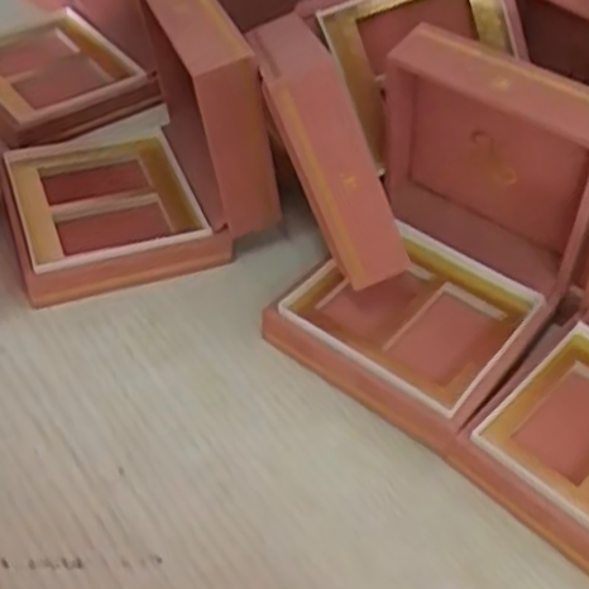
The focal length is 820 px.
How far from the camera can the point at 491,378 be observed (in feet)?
1.023

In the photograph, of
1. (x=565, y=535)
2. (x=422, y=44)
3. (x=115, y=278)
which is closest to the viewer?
(x=565, y=535)

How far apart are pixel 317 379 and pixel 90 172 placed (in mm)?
157

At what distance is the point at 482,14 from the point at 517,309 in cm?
12.7

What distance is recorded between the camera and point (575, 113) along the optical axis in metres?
0.278

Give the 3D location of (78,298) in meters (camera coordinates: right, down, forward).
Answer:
(-0.091, 0.002, 0.346)

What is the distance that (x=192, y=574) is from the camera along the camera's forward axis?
0.906ft

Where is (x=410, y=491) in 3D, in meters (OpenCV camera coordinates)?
(0.041, 0.070, 0.296)

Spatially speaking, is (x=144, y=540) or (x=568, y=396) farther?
(x=568, y=396)

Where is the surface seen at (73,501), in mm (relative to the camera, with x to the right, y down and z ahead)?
(-76, 71, 286)

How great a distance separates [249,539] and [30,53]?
297 mm

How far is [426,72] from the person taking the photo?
31.4 cm

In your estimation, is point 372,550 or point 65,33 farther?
point 65,33

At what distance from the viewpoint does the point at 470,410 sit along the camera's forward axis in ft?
0.987

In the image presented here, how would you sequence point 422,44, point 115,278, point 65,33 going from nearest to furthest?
1. point 422,44
2. point 115,278
3. point 65,33

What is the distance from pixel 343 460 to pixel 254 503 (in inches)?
1.38

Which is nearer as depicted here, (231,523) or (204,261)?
(231,523)

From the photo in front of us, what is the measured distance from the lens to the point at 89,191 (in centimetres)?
38.4

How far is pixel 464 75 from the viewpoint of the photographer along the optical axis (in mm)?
306

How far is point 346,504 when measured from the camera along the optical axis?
0.288 meters

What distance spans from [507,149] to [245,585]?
0.615 ft

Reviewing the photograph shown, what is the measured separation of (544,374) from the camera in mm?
323

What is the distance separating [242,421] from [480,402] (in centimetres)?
8.9
